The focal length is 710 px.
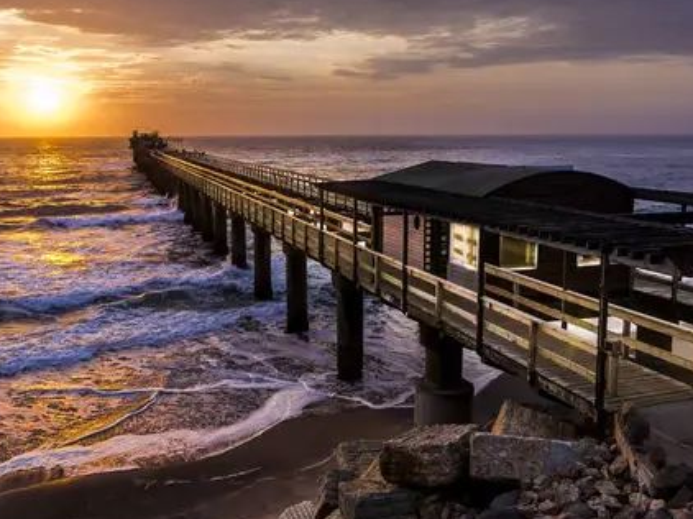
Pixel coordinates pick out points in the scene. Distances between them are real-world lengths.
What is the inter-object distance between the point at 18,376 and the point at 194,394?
5.19 m

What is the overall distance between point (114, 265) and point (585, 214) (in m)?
28.8

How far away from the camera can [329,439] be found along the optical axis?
556 inches

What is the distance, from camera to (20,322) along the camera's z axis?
24.6 m

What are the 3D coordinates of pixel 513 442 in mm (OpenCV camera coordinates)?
(1763, 1934, 7640)

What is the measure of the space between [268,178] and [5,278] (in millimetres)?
14439

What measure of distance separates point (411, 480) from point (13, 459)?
28.9ft

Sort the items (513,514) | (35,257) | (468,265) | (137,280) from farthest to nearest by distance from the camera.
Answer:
(35,257), (137,280), (468,265), (513,514)

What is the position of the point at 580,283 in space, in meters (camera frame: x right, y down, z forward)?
(4.42, 0.44, 13.51)

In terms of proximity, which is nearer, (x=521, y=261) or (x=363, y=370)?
(x=521, y=261)

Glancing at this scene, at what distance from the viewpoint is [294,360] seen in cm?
1965

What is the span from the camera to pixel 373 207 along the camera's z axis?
1534 centimetres

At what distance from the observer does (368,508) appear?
7.94 metres

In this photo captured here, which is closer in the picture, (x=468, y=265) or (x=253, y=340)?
(x=468, y=265)

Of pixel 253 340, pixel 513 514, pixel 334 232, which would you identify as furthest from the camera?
pixel 253 340

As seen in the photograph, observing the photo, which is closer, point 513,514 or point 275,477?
point 513,514

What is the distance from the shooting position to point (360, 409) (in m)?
15.8

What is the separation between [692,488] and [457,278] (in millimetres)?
8117

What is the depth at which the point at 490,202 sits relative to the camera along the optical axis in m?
13.0

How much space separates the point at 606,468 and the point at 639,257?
88.6 inches

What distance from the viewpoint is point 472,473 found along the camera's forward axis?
779 cm

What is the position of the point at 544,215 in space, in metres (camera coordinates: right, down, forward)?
(3.05, -0.67, 10.95)

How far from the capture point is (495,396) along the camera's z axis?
54.0ft
